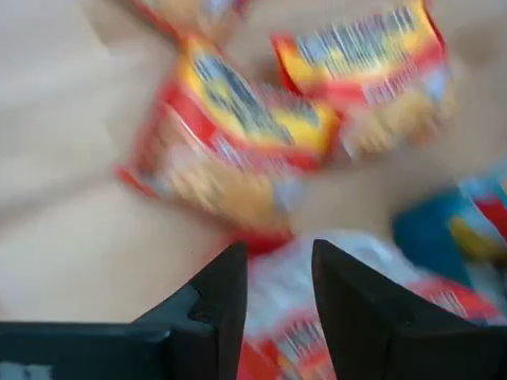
Operator: If someone named the wrong side of the red Maruchan packet near (237, 137) for the blue-edged Maruchan noodle packet near (499, 212) from the camera's view, which side would a correction say: right or left?
Robot: right
Operator: If someone viewed this photo upside down, would the blue-edged Maruchan noodle packet near (499, 212) look higher than the red Maruchan packet near (237, 137) to them?
Robot: yes
Operator: Which side edge of the image is the blue-edged Maruchan noodle packet near (499, 212) close to, right or left?
Robot: right
